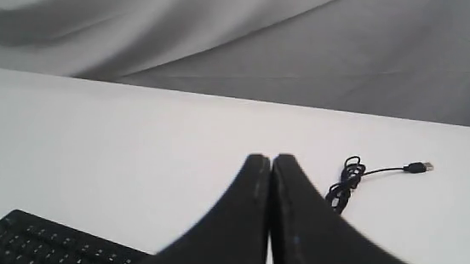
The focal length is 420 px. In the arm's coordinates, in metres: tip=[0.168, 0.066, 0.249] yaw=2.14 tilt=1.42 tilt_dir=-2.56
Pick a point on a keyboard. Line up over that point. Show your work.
Keyboard: pixel (45, 262)
Going straight down, the gripper lands: below the image
Offset right in the image ≈ -0.237 m
Offset up in the image ≈ 0.203 m
Image right, in the arm's axes = (cos(yaw), sin(yaw)) = (cos(2.14), sin(2.14)) = (-0.539, 0.842)
Image up, in the arm's axes = (-sin(yaw), cos(yaw)) = (-0.842, -0.539)
Move = offset right · image right + offset up · image up = -0.237 · (-0.539, 0.842) + 0.203 · (-0.842, -0.539) = (-0.043, -0.309) m
Target = tip + move = (0.168, 0.066) + (-0.043, -0.309) = (0.125, -0.243) m
Length of the move = √((-0.043)² + (-0.309)²) = 0.312 m
Lined up already (within 0.02 m)? 0.312 ≥ 0.02, so no
